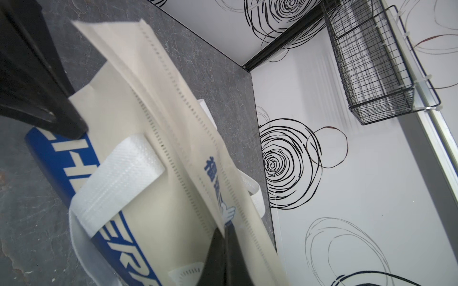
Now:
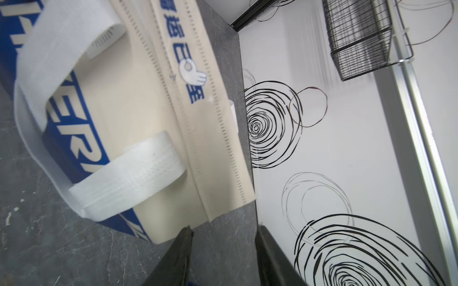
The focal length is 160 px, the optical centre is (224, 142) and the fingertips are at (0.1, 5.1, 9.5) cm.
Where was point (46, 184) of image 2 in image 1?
[75, 260]
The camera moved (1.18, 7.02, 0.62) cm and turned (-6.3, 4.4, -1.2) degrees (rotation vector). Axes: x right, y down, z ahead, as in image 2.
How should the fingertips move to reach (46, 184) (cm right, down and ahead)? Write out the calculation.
In image 1: (75, 260)
Lens distortion: small, but non-square pixels can throw off triangulation
Estimated depth ≈ 21.4 cm
Right of the camera ≈ -23.8 cm
Down from the camera ≈ 5.3 cm
Offset = (right, down, depth) − fingertips = (-23.8, 5.3, 21.4) − (0.1, 5.1, 9.5) = (-23.9, 0.2, 11.9) cm
Between the fingers? no
